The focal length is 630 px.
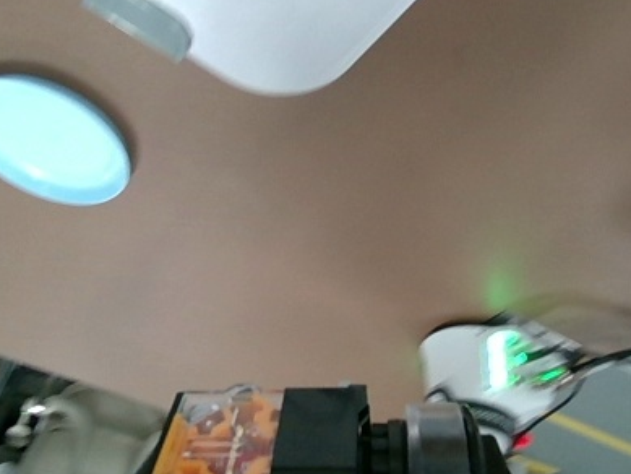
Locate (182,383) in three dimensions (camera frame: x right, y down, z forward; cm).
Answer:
(-24.7, 27.5, 119.9)

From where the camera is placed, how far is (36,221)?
0.853 metres

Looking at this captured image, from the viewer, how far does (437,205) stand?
2.277ft

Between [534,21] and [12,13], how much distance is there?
46.7 cm

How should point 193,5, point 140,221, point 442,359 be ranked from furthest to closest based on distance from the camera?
point 442,359
point 140,221
point 193,5

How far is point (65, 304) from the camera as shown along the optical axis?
40.23 inches

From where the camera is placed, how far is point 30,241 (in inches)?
35.27

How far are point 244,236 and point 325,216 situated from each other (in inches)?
4.64

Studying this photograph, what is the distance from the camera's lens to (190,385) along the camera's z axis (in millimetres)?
1192

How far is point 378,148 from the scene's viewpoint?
0.643 metres

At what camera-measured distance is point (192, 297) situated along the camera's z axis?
0.941 m

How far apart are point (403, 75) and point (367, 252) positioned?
0.898ft

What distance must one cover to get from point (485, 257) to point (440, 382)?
7.78 inches

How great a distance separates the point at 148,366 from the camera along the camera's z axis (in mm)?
1157

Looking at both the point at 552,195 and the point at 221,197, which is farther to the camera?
the point at 221,197

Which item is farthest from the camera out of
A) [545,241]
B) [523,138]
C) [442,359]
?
[442,359]

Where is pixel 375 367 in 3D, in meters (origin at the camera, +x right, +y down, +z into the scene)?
(0.099, 0.213, 1.021)

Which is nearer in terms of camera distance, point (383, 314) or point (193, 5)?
point (193, 5)

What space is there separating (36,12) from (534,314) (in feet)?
2.209

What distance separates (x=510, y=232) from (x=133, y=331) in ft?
2.130

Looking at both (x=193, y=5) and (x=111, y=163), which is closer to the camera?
(x=193, y=5)

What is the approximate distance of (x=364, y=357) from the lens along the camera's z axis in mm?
1001

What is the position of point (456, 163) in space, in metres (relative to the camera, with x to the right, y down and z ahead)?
(0.146, -0.076, 0.638)
